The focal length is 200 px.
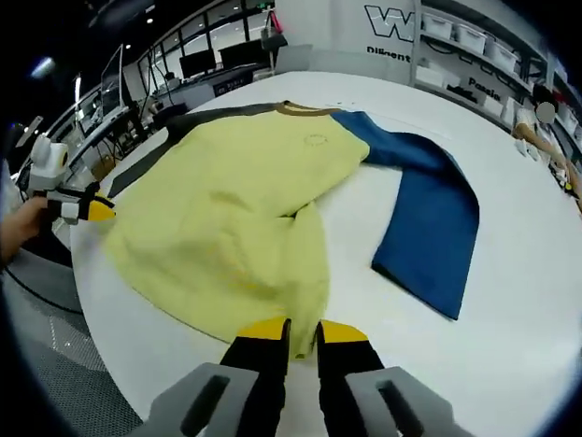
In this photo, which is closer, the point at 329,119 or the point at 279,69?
the point at 329,119

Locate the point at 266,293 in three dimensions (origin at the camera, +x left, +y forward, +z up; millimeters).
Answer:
(17, 129, -52)

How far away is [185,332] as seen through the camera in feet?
0.377

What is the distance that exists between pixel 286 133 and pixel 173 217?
201 millimetres

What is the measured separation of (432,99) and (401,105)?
12.62 inches

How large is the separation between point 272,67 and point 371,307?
106.76 inches

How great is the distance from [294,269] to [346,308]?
45mm

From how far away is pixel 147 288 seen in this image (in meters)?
0.139

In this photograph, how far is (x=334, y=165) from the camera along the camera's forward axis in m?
0.211

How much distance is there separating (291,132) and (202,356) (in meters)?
0.299

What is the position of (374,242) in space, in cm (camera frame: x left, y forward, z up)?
(-6.8, 15.1, -1.9)

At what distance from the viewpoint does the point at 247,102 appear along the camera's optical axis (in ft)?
1.531

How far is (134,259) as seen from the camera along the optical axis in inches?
6.36

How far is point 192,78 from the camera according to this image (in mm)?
1857

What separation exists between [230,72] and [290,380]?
7.927ft

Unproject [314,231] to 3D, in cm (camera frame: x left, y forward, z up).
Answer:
(-1.9, 15.7, -1.0)

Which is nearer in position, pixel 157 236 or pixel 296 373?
pixel 296 373

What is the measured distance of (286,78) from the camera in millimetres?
692

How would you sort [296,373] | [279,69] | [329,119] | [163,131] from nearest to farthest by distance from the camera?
1. [296,373]
2. [329,119]
3. [163,131]
4. [279,69]

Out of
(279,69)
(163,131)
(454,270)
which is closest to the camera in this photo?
(454,270)

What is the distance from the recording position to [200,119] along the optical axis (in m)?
0.322

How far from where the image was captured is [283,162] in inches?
9.08

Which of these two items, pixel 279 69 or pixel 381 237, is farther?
pixel 279 69
